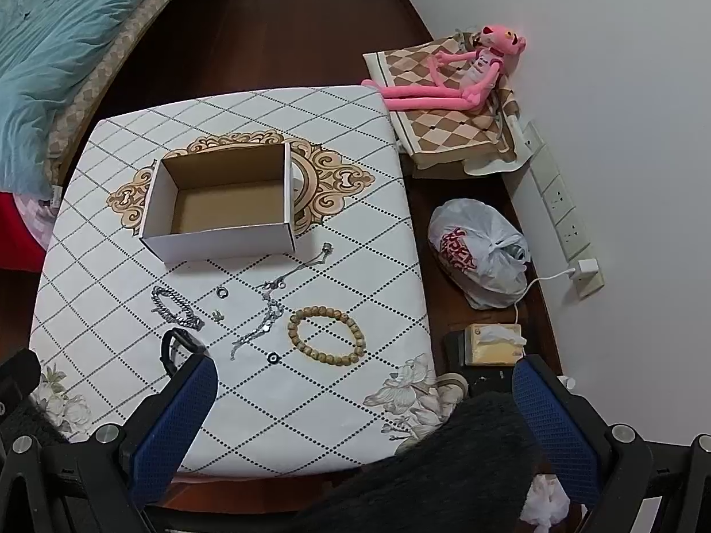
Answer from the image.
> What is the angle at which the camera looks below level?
66 degrees
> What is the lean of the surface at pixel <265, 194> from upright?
89 degrees
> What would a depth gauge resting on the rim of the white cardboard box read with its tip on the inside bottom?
7 cm
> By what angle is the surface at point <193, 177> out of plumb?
9 degrees
